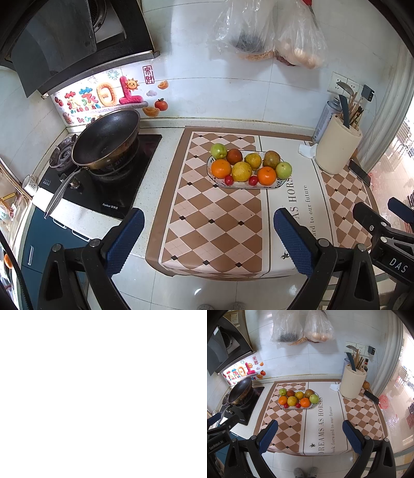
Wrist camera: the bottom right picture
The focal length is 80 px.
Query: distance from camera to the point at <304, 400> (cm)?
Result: About 47.0 cm.
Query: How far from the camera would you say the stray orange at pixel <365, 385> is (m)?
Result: 0.552 m or so.
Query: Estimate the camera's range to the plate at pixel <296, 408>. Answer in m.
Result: Looks like 0.487 m.
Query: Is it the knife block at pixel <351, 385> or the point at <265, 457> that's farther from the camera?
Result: That's the point at <265, 457>.
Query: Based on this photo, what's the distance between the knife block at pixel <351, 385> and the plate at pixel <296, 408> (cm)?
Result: About 37.5 cm, straight-line.
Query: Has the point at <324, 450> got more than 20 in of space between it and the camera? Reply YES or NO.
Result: NO
